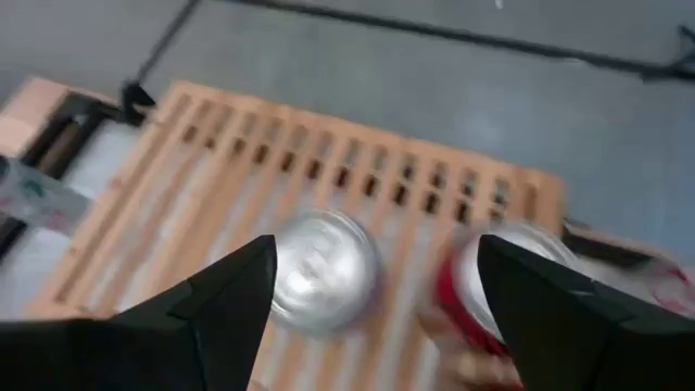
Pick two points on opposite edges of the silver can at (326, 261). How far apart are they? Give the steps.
Real size ~ 5.6 cm
Endpoints: (322, 331), (330, 212)
Apparent size = sqrt((330 - 322)**2 + (331 - 212)**2) = 119 px
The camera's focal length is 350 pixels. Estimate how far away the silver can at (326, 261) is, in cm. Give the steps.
Distance = focal length * real size / apparent size = 350 * 5.6 / 119 = 16.5 cm
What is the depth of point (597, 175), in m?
1.338
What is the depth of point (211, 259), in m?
0.299
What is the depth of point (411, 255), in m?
0.287
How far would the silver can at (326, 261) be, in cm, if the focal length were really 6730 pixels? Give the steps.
Distance = focal length * real size / apparent size = 6730 * 5.6 / 119 = 316.7 cm
